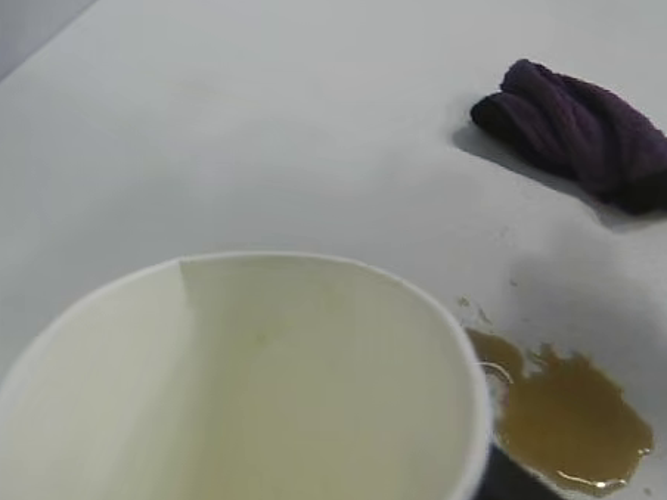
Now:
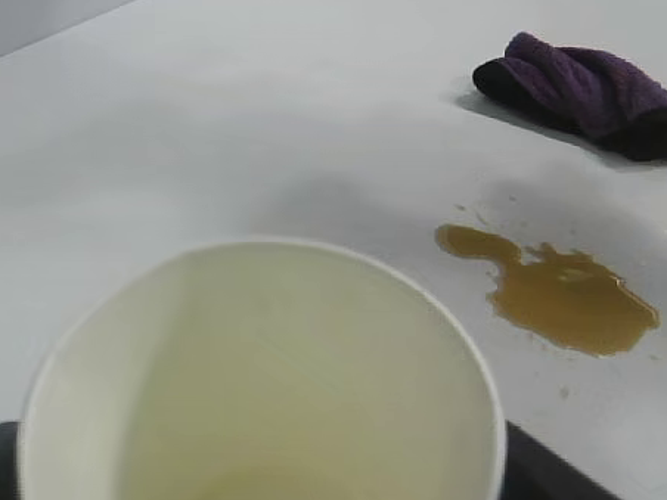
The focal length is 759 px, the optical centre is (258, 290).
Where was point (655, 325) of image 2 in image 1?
[651, 447]
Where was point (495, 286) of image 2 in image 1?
[498, 411]
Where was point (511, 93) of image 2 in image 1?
[509, 133]
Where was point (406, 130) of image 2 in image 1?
[402, 188]
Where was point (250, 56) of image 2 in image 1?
[231, 85]
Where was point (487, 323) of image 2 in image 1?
hidden
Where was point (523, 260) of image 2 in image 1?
[525, 371]
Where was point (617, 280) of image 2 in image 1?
[614, 390]
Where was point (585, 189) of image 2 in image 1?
[583, 260]
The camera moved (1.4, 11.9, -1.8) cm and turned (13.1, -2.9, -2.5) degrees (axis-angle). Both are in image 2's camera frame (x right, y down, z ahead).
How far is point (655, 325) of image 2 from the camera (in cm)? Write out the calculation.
In image 1: (651, 447)
Lens distortion: small
With the camera's turn undone = (651, 447) rotated by (-13.1, 2.9, 2.5) degrees = (725, 669)
Parallax in y = 669 - 325 = 344 px
Pixels from centre = 669 - 290 = 379 px
Depth = (focal length · move down - pixels from centre · move ahead) / parallax = (759 · 11.9 - 379 · (-1.8)) / 344 = (9032.1 - (-682.2)) / 344 = 9714.3 / 344 = 28.2 cm
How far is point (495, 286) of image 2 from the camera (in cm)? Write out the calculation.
In image 1: (498, 411)
Lens distortion: small
With the camera's turn undone = (498, 411) rotated by (-13.1, 2.9, 2.5) degrees = (549, 616)
Parallax in y = 616 - 286 = 330 px
Pixels from centre = 616 - 290 = 326 px
Depth = (focal length · move down - pixels from centre · move ahead) / parallax = (759 · 11.9 - 326 · (-1.8)) / 330 = (9032.1 - (-586.8)) / 330 = 9618.9 / 330 = 29.1 cm
